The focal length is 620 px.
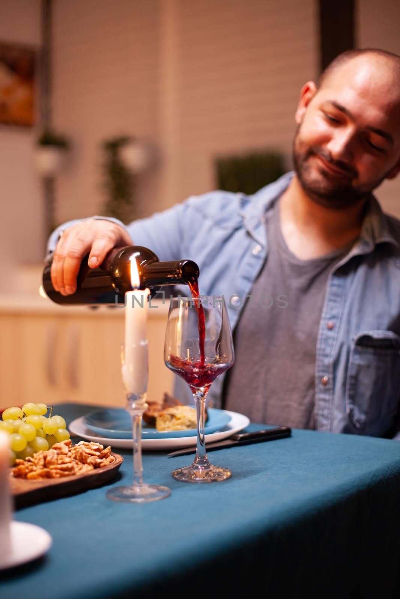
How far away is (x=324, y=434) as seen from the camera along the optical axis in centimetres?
109

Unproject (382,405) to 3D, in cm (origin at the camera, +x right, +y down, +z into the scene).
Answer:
(46, 27, 155)

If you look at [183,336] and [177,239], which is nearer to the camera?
[183,336]

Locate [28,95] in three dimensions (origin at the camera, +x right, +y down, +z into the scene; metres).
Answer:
(-1.25, -1.49, 4.52)

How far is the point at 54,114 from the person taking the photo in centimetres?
473

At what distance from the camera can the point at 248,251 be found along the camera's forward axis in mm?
1720

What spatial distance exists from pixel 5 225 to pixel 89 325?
1854 millimetres

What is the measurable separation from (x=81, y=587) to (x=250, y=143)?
11.4ft

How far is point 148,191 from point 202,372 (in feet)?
11.5

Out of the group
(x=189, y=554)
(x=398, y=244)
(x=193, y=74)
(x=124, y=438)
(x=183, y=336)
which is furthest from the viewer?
(x=193, y=74)

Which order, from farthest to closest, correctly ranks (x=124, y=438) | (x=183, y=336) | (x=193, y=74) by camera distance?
(x=193, y=74), (x=124, y=438), (x=183, y=336)

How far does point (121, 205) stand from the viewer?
4.14m

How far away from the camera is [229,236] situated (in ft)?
5.81

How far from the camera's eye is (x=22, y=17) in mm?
4508

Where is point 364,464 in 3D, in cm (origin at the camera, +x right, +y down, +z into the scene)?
(22, 23, 85)

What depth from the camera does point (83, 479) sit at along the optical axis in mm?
707

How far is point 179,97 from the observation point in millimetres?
4035

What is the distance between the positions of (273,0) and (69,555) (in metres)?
3.68

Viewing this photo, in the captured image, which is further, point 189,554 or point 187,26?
point 187,26

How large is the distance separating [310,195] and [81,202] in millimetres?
3251

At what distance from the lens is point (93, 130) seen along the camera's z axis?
4.54 m

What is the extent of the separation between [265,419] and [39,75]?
3.93 metres
